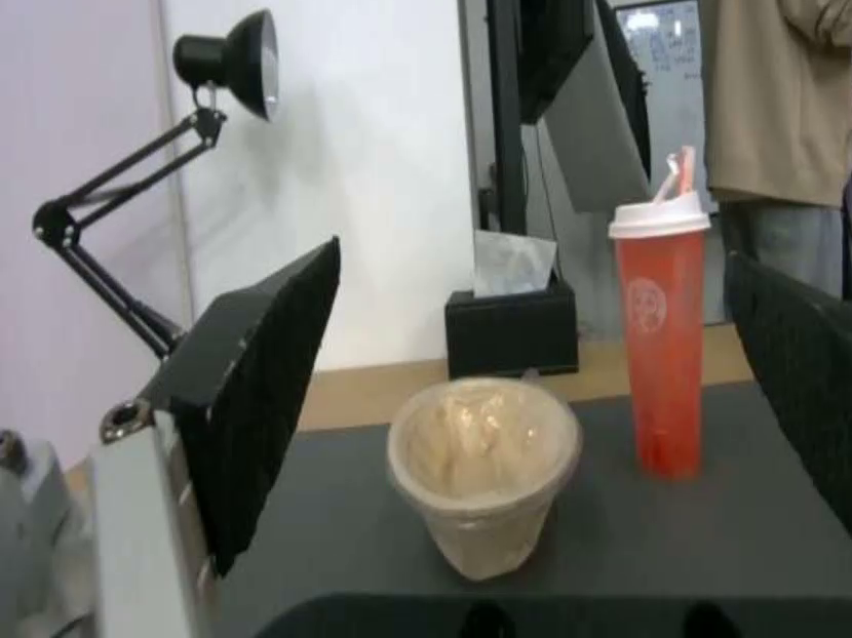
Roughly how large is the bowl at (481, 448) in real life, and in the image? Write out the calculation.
True size ~ 16.4 cm
Edge pixels: (434, 543), (516, 379)
Size in pixels = sqrt((516 - 434)**2 + (543 - 379)**2) = 183 px
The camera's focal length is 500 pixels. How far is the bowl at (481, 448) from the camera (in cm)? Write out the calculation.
Depth = focal length * true size / size in pixels = 500 * 16.4 / 183 = 44.8 cm
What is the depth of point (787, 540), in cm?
35.5
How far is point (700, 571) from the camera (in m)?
0.340
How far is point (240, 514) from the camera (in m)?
0.086
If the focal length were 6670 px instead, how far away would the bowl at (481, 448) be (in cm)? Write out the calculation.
Depth = focal length * true size / size in pixels = 6670 * 16.4 / 183 = 597.7 cm
